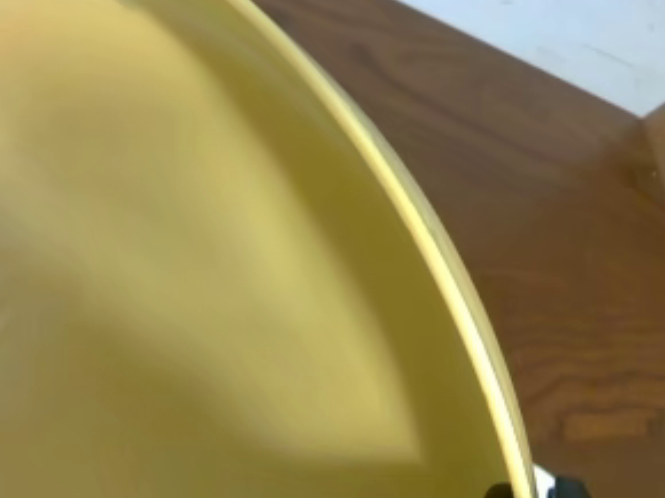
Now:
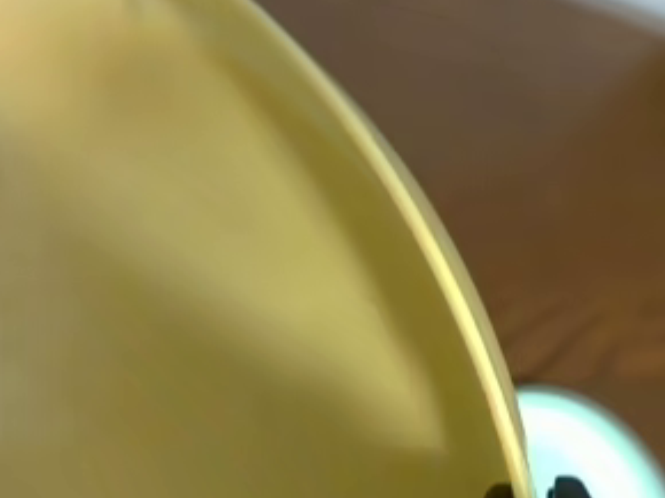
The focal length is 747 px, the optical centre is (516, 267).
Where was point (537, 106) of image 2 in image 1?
[508, 183]
